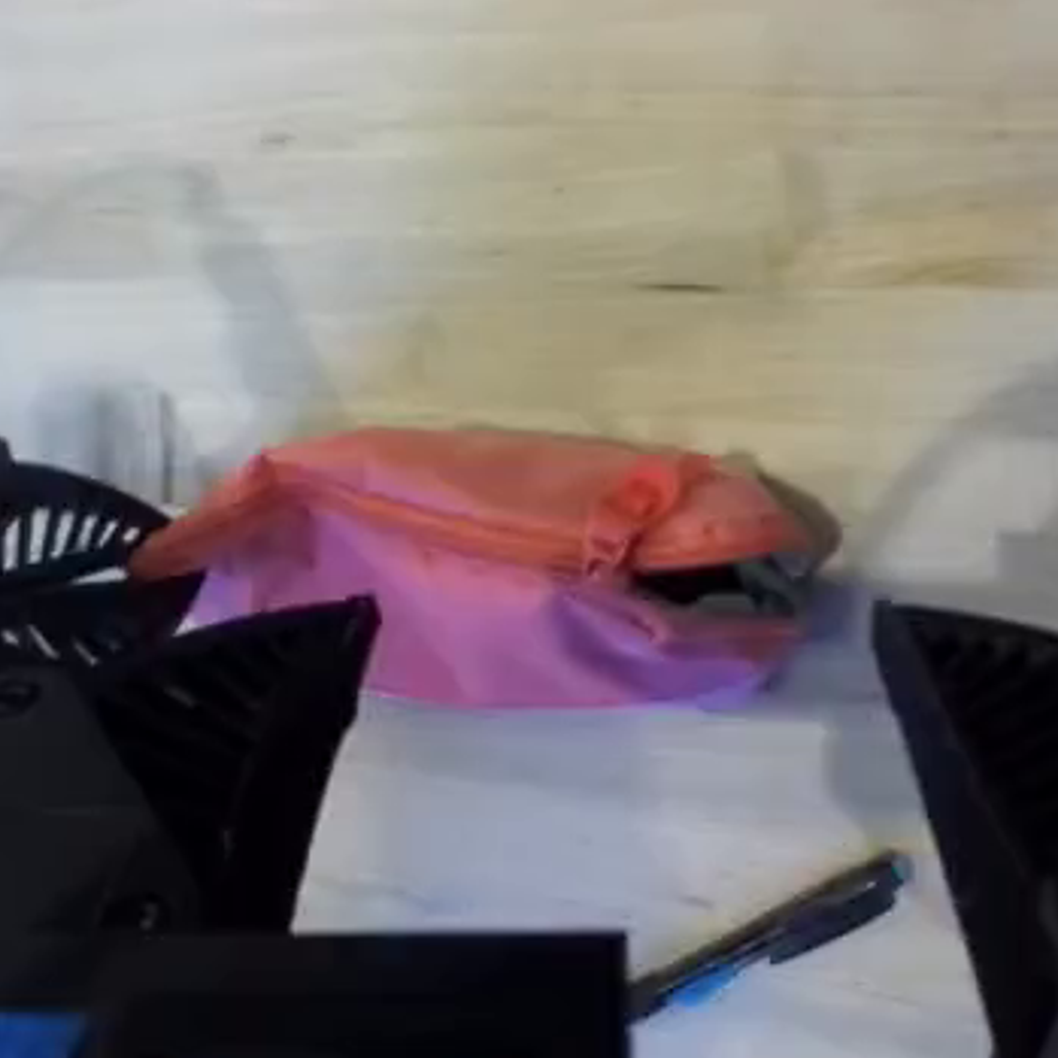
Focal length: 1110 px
**Question:** How wide is the bag from the gripper's point of view? [mm] Reply in plain English.
**Answer:** About 91 mm across.

**Question:** depth from camera for the bag
[mm] Reply in plain English.
**Answer:** Approximately 298 mm.

**Question:** What's the depth of the black pen near (853, 898) in this frame? [mm] Reply in plain English.
**Answer:** I'd estimate 354 mm.

**Question:** Please tell me how long the bag is. [mm] Reply in plain English.
**Answer:** About 212 mm, I think.

